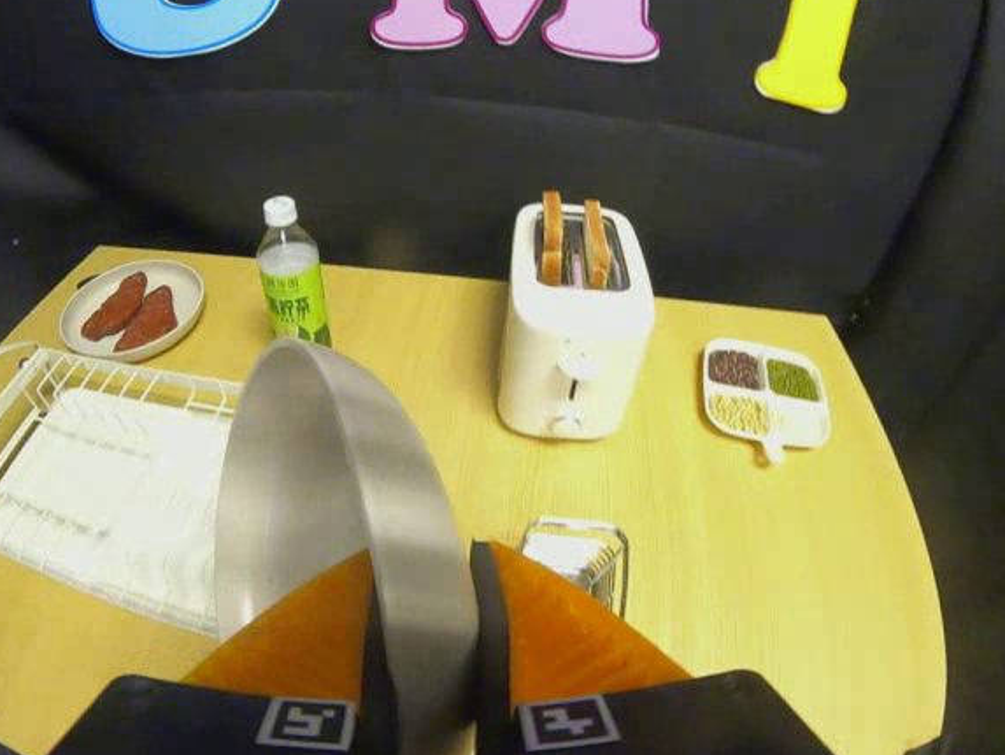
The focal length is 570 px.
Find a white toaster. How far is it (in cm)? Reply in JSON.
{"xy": [574, 325], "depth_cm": 42.5}
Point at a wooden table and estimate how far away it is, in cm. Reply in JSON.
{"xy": [781, 562], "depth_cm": 38.9}
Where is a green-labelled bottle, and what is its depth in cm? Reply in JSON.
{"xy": [292, 274], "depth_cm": 49.4}
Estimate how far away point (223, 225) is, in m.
0.78
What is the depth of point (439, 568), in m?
0.11
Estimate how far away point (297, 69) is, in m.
0.62
